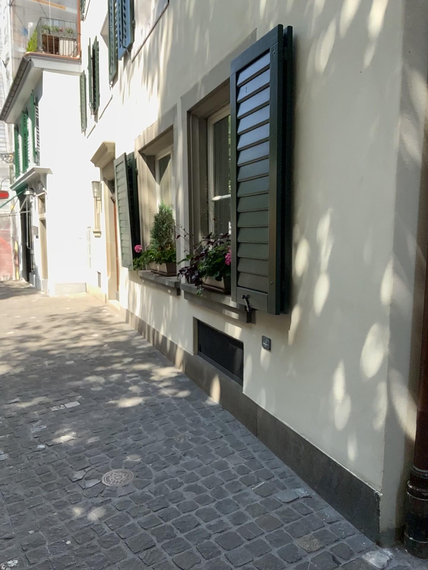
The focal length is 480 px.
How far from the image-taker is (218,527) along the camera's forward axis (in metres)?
2.22

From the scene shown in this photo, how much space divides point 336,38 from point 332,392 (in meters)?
1.67

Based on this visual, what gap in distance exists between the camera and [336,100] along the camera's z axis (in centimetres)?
222

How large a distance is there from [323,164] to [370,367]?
100cm

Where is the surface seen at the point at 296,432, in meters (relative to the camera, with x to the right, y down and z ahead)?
(0.46, 0.84, 2.70)

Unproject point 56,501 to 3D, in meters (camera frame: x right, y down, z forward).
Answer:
(-0.84, 1.15, 2.52)

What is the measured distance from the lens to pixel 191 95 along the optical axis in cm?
403

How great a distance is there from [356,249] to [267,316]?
0.89 metres

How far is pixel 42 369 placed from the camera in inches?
195

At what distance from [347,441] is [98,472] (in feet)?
4.80

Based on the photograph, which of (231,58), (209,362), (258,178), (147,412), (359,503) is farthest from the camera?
(209,362)

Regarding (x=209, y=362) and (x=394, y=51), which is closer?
(x=394, y=51)

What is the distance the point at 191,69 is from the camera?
13.1ft

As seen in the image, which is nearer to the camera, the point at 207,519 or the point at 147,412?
the point at 207,519

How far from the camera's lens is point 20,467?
289cm

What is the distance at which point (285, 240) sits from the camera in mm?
2676

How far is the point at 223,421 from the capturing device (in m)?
3.45

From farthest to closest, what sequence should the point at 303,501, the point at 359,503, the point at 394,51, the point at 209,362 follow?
the point at 209,362 > the point at 303,501 > the point at 359,503 > the point at 394,51

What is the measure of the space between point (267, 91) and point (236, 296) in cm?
133

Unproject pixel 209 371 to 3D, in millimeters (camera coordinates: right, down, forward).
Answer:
(-46, 765, 4113)

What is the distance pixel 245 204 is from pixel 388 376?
4.44 ft

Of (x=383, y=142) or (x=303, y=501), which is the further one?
(x=303, y=501)

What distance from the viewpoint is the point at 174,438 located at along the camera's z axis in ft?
10.4
